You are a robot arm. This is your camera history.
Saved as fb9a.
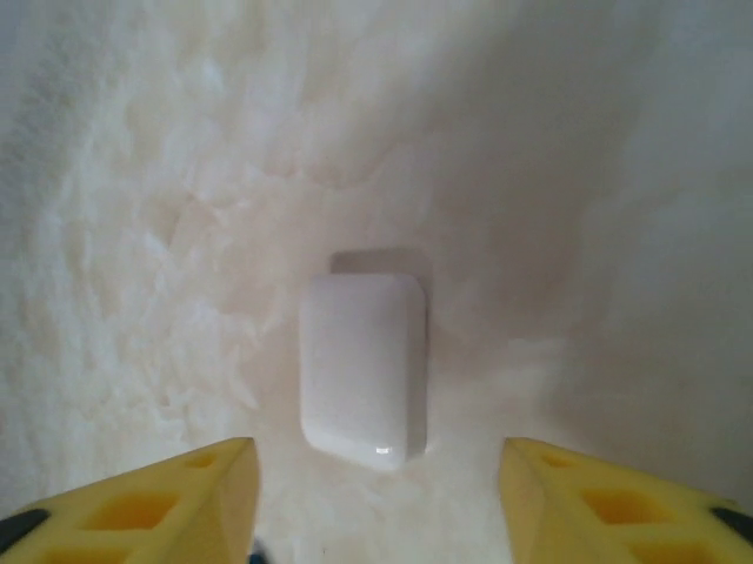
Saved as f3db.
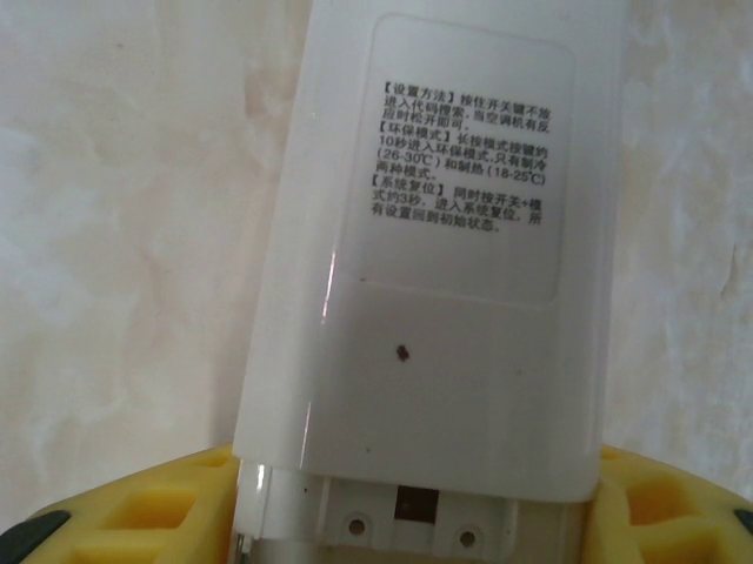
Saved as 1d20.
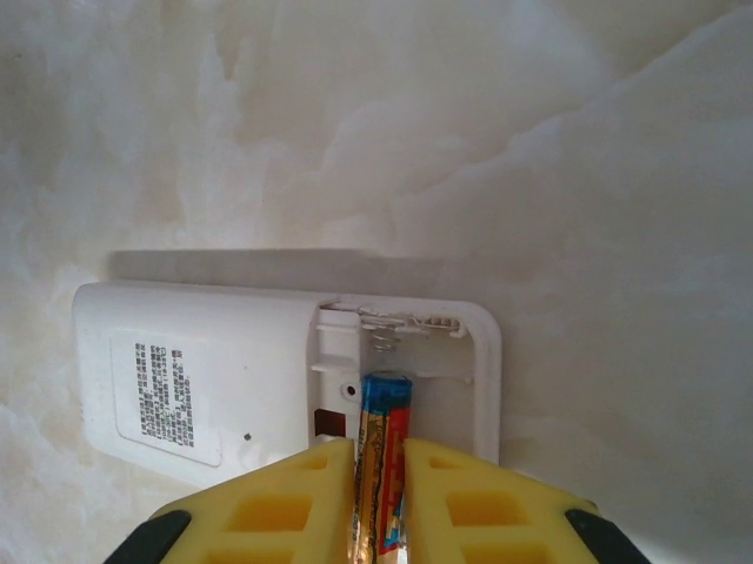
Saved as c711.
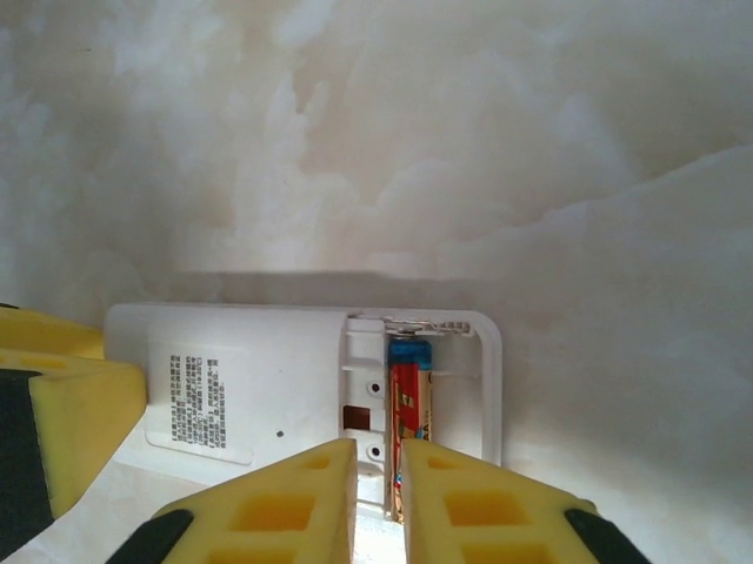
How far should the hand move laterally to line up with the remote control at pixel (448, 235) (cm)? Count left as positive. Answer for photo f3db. -1.0
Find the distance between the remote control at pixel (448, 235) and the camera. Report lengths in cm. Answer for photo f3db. 6.8
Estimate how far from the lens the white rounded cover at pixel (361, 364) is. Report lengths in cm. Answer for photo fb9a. 12.4
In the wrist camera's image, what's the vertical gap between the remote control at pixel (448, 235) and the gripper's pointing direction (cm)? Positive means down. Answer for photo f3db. -4.9
